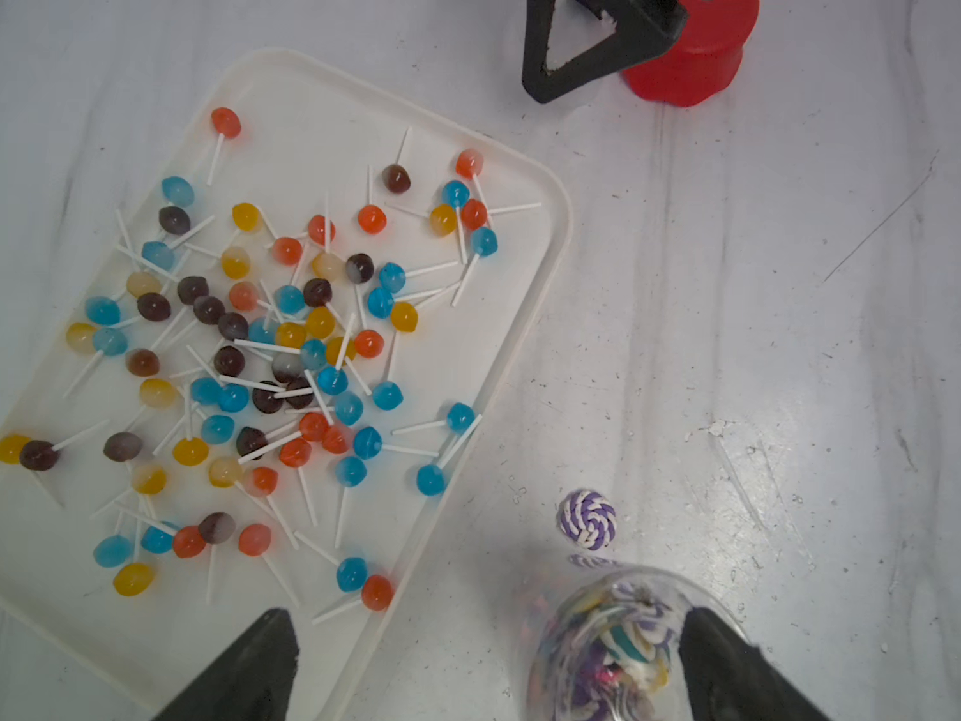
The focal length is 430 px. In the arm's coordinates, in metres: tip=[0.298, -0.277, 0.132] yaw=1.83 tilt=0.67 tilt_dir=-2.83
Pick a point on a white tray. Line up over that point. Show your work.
White tray: at (323, 123)
Going straight down, the gripper lands at: (489, 547)
Gap right in the picture ~ -0.094 m
Gap up in the picture ~ 0.216 m
Picture right, in the arm's axes = (cos(yaw), sin(yaw)) = (cos(1.83), sin(1.83)) = (-0.256, 0.967)
Picture up, in the arm's axes = (-sin(yaw), cos(yaw)) = (-0.967, -0.256)
Move = gap right * picture right + gap up * picture up = -0.094 * (-0.256, 0.967) + 0.216 * (-0.967, -0.256) = (-0.185, -0.146) m
Target = tip + move = (0.298, -0.277) + (-0.185, -0.146) = (0.113, -0.423) m
Distance to move = sqrt((-0.185)**2 + (-0.146)**2) = 0.236 m
Lined up to begin with (within 0.02 m)? 0.236 >= 0.02, so no
